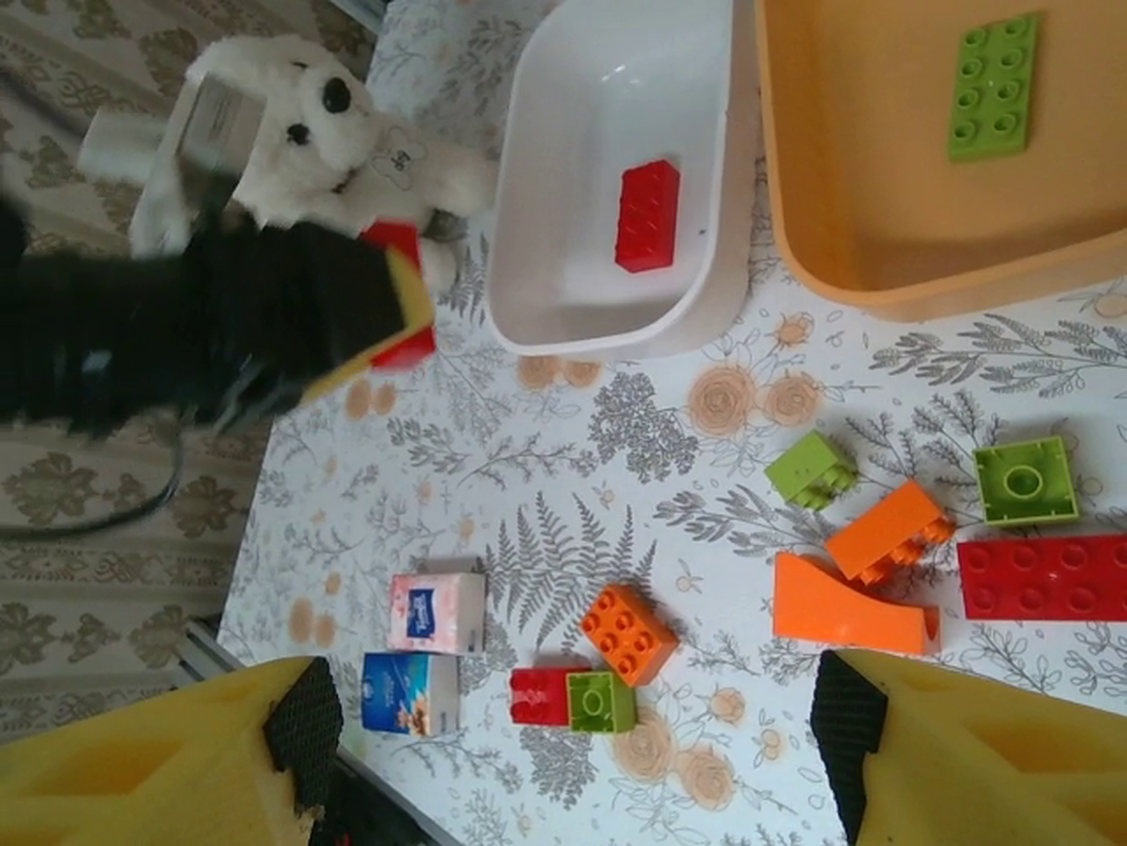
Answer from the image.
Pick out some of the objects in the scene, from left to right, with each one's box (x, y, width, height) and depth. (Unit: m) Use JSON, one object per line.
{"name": "white plush dog", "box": [187, 35, 310, 256], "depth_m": 0.452}
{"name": "pink tissue pack", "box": [387, 573, 99, 83], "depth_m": 0.457}
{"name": "white plastic bin", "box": [486, 0, 273, 360], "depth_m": 0.482}
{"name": "green toy brick", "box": [567, 672, 70, 61], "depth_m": 0.379}
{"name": "orange toy brick", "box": [581, 585, 97, 102], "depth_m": 0.369}
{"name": "orange plastic bin", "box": [757, 0, 370, 321], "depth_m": 0.351}
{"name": "green toy brick", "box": [766, 432, 92, 79], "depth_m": 0.316}
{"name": "orange toy brick", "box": [773, 552, 167, 104], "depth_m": 0.305}
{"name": "orange toy brick", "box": [826, 481, 128, 104], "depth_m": 0.289}
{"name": "green toy brick", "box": [947, 12, 94, 150], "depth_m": 0.316}
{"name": "green toy brick", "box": [974, 437, 105, 88], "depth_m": 0.276}

